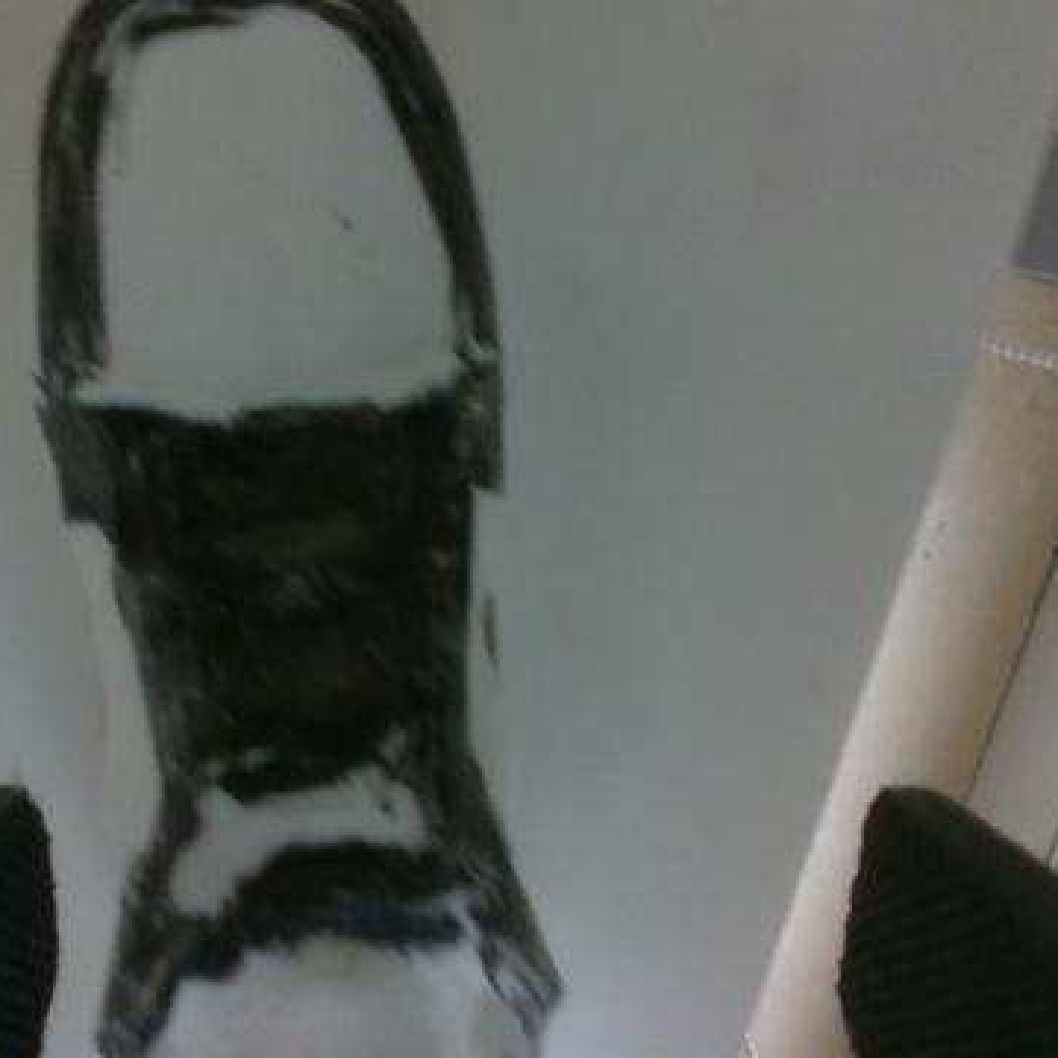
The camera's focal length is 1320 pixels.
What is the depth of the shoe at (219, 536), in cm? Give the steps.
True span ≈ 4.1 cm
Opposite edges: (81, 550), (473, 513)
Span in the image = sqrt((473 - 81)^2 + (550 - 513)^2) = 394 px
Distance from the camera = focal length * true span / span in the image = 1320 * 4.1 / 394 = 13.7 cm
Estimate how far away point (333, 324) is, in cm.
13.2
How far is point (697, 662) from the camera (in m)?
0.188
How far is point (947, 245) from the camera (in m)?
0.176
